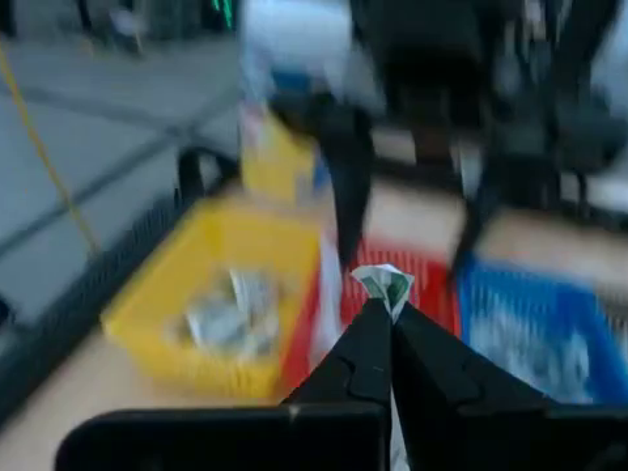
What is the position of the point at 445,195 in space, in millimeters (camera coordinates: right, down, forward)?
(177, -54, 559)

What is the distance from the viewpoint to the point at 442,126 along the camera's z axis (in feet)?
0.705

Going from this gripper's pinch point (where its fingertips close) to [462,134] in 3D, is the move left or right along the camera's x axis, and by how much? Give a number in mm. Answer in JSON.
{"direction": "right", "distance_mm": 58}

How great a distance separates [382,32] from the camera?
17.3cm

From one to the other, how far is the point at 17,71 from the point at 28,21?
111.2 cm

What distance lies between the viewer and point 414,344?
78mm

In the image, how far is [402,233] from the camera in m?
0.485

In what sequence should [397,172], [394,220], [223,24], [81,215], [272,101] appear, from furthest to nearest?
[223,24]
[81,215]
[397,172]
[394,220]
[272,101]

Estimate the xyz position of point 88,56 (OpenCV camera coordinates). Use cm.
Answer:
(-185.5, -147.3, 362.5)

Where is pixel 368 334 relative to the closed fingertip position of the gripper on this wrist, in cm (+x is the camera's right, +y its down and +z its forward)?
(-0.7, -0.1, -2.6)

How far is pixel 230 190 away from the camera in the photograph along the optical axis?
0.514 meters

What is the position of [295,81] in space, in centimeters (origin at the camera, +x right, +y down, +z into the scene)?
(-1.8, -14.7, 40.8)

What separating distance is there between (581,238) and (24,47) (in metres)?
4.367

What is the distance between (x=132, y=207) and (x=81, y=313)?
1775mm

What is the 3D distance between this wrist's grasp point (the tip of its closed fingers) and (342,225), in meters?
0.118

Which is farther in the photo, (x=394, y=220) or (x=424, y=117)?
(x=394, y=220)

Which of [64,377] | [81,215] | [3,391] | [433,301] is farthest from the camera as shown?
[81,215]

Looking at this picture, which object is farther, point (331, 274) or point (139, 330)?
point (331, 274)

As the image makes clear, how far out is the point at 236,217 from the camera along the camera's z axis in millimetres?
376

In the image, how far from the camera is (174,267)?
0.334 m

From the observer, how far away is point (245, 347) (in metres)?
0.315

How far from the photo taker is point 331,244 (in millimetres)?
361

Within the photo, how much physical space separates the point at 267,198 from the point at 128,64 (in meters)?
3.702

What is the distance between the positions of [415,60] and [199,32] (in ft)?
15.433

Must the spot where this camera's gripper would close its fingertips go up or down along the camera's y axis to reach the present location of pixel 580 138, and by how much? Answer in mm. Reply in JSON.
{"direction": "up", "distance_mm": 63}

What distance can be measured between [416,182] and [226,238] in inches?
11.49

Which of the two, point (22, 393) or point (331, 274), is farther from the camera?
point (331, 274)
